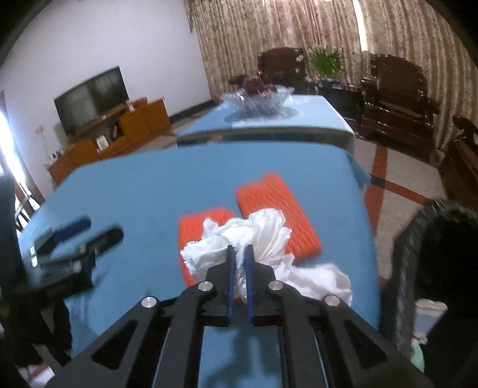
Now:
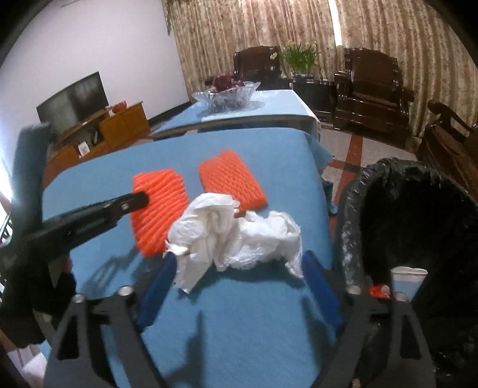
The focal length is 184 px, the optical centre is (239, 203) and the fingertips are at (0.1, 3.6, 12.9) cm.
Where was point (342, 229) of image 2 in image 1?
[398, 294]
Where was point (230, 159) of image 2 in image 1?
[276, 187]
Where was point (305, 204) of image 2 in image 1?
[358, 252]
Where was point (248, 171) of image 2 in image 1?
[298, 206]
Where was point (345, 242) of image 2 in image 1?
[400, 311]
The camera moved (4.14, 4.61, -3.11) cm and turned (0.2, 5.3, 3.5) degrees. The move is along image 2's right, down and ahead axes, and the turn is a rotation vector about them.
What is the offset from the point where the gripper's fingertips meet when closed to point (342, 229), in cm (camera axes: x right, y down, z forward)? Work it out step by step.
Match in image 1: (398, 294)
Lens distortion: too large to triangulate
Estimated depth ≈ 14.0 cm
Right of the camera ≈ 9.0 cm
Down from the camera ≈ 2.3 cm
Offset = (right, down, depth) - fingertips = (9.0, 2.3, 14.0) - (0.1, 3.6, 12.9) = (8.9, -1.3, 1.1) cm
Between the fingers? no
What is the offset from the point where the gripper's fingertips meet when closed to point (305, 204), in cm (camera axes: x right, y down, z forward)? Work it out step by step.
Match in image 1: (358, 252)
Lens distortion: too large to triangulate
Estimated depth ≈ 21.2 cm
Right of the camera ≈ 8.0 cm
Down from the camera ≈ 0.1 cm
Offset = (right, down, depth) - fingertips = (8.0, 0.1, 21.2) - (0.1, 3.6, 12.9) = (7.9, -3.5, 8.3) cm
Between the fingers? no
